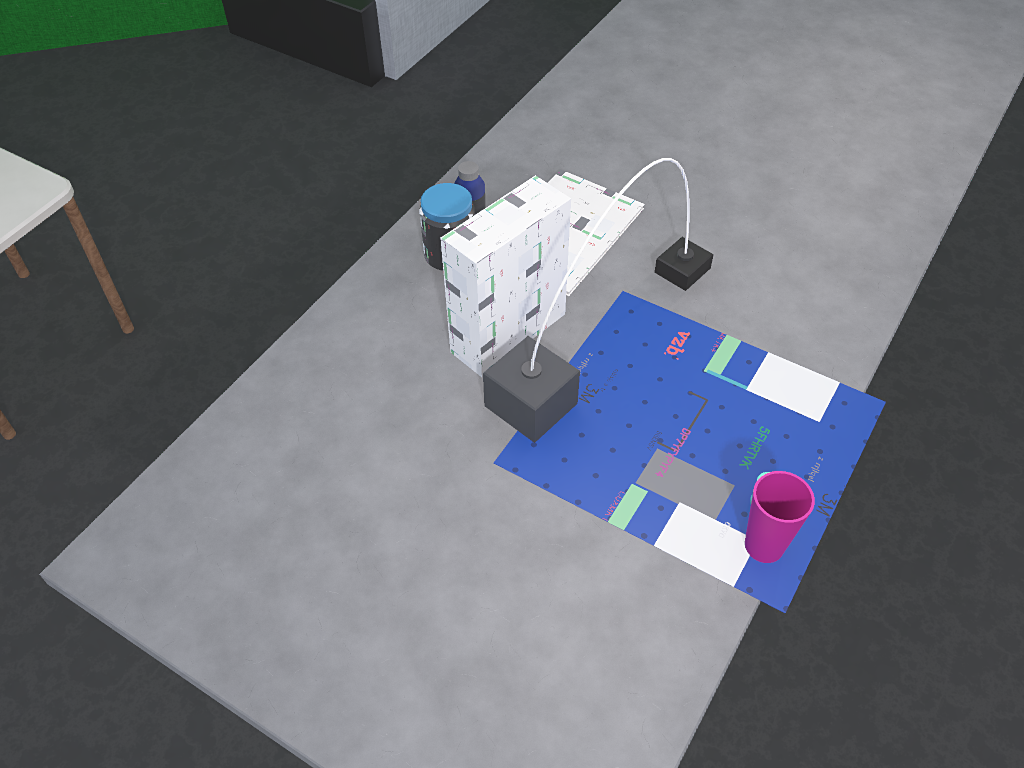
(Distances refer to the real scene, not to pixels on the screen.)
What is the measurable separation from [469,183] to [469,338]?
0.927ft

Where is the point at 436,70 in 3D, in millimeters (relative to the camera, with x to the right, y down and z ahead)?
(-244, -1013, 3151)

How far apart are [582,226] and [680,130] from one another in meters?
0.307

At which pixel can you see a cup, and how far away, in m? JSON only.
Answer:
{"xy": [781, 504], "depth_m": 1.136}

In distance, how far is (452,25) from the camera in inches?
128.55

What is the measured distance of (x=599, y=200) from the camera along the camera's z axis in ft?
5.058

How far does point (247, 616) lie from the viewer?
1116mm

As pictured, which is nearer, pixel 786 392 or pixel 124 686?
pixel 786 392

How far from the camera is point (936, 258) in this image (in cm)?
260.1

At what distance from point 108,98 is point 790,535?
274.8cm

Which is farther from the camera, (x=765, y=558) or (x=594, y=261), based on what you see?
(x=594, y=261)

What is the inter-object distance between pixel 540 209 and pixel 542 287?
127mm

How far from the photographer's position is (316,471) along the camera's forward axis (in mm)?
1238

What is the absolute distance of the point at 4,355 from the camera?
2412mm

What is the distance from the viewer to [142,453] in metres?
2.226

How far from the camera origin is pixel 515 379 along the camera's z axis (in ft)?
4.050

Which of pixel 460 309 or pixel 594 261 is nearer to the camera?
pixel 460 309

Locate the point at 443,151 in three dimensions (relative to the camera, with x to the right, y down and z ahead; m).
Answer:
(-0.203, -0.690, 2.895)
